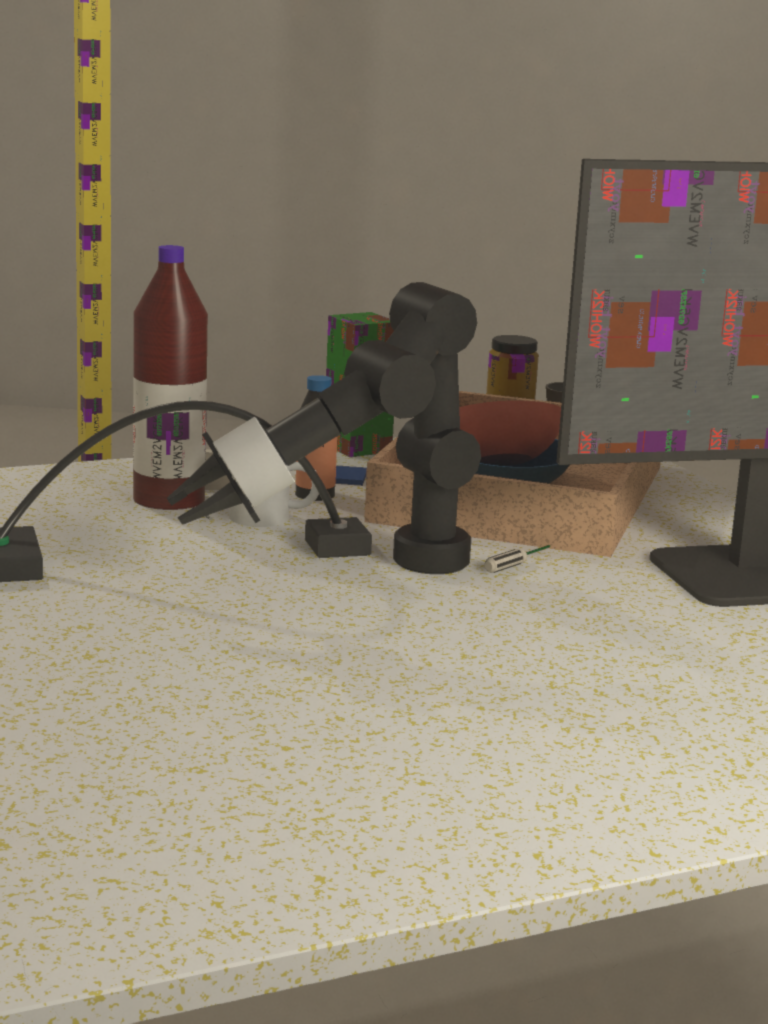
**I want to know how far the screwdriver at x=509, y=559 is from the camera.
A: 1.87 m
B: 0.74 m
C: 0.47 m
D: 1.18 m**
A: 1.87 m

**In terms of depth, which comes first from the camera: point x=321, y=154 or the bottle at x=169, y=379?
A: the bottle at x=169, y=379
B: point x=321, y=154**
A: the bottle at x=169, y=379

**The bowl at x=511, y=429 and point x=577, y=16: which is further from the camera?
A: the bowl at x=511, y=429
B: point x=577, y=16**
B: point x=577, y=16

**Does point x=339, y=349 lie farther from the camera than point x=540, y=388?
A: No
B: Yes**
A: No

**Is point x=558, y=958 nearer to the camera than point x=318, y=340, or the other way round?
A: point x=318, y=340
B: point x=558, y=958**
B: point x=558, y=958

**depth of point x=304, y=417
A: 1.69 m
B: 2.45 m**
A: 1.69 m

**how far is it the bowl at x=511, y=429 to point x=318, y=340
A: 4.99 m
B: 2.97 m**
B: 2.97 m

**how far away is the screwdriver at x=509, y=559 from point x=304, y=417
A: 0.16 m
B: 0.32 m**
B: 0.32 m

